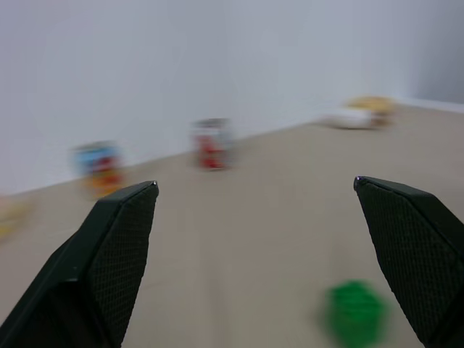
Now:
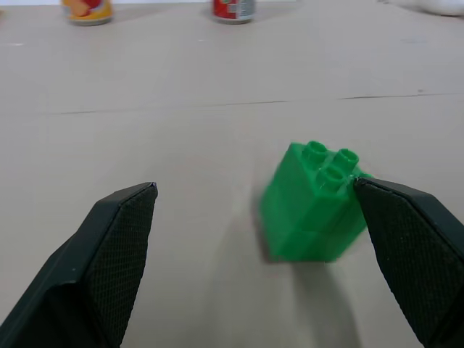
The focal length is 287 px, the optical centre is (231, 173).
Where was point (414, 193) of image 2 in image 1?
on the gripper
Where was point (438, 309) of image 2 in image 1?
on the gripper
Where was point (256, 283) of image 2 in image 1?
out of view
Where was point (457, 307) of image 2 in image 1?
on the gripper
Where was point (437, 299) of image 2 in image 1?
on the gripper
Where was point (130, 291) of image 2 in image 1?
on the gripper
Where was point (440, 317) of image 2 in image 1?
on the gripper
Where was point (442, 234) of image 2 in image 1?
on the gripper
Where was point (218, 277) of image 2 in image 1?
out of view
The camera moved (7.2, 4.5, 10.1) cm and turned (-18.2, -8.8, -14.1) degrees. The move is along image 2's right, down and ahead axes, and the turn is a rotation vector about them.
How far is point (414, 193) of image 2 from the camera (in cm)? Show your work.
In image 1: it moves with the camera, so can't triangulate
Estimated depth ≈ 7.5 cm
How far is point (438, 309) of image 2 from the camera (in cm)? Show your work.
In image 1: it moves with the camera, so can't triangulate
Estimated depth ≈ 6.1 cm
